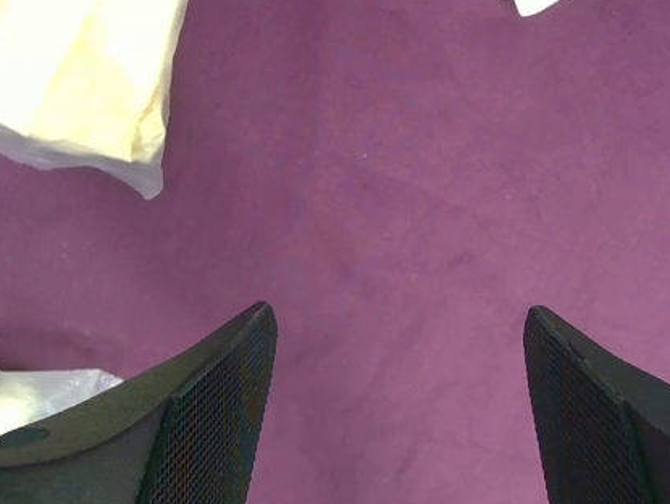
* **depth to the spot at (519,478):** 34.1 centimetres
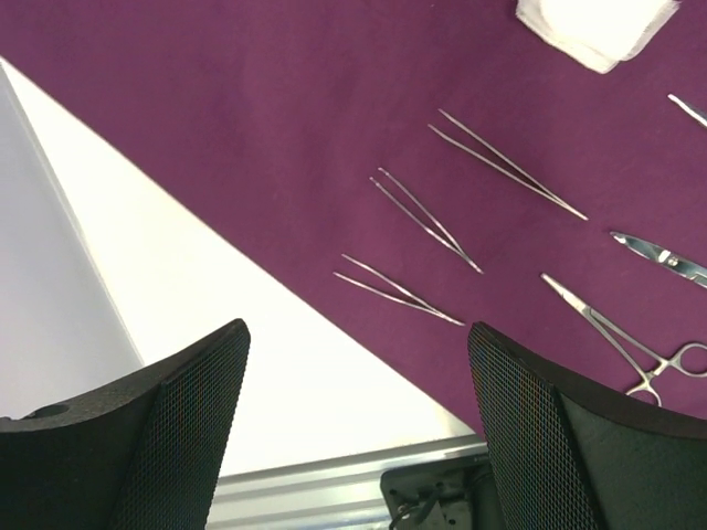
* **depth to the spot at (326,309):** 32.5 centimetres
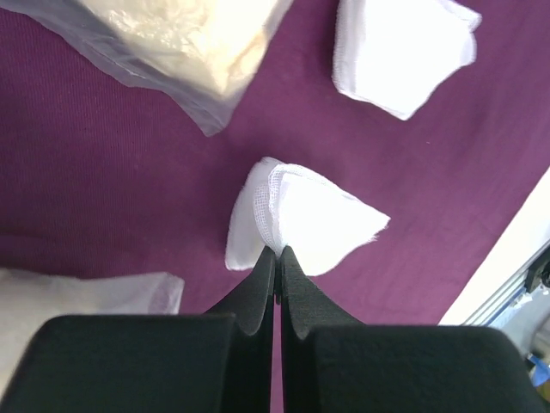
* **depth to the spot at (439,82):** 17.9 centimetres
